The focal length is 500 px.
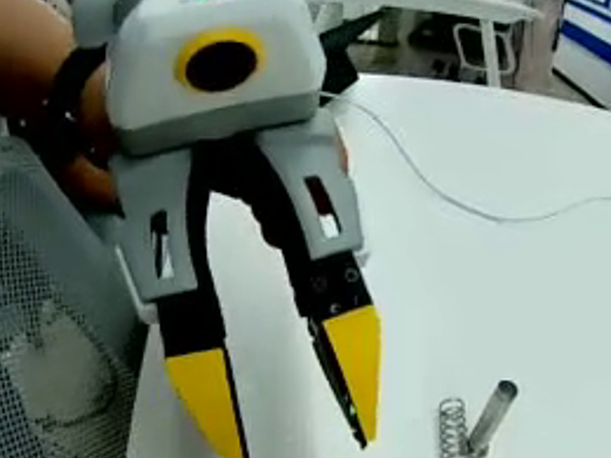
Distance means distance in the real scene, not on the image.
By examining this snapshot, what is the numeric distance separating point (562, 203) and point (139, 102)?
0.457 metres

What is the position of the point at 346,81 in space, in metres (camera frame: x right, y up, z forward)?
(0.056, 0.225, 0.722)

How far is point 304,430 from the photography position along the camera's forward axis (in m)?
0.259

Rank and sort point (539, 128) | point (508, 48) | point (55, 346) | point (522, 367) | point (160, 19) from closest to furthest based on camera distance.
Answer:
point (160, 19) → point (55, 346) → point (522, 367) → point (539, 128) → point (508, 48)

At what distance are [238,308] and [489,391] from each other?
0.583 feet

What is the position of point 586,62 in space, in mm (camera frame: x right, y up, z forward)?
(2123, 1469, 3346)

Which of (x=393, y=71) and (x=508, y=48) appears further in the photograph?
(x=393, y=71)

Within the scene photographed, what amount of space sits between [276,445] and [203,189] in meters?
0.146

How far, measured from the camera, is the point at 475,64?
2.340m

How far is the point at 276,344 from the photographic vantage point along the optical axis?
12.32 inches

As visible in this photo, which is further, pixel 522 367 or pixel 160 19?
pixel 522 367

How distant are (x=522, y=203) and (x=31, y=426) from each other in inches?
18.21

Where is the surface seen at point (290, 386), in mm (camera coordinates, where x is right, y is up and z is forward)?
(-10, -93, 284)

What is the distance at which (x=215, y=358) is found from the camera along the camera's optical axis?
15.9 centimetres

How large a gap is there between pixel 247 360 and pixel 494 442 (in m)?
0.160

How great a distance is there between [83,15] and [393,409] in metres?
0.254

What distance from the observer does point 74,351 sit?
0.288m

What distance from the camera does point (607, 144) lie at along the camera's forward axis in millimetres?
644

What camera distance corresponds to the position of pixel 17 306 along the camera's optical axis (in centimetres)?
25.2

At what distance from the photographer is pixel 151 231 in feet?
0.575

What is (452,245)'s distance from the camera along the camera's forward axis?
0.404 meters

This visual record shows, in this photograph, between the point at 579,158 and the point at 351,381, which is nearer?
the point at 351,381

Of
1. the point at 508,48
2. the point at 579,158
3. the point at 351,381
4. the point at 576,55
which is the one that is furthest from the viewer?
the point at 576,55
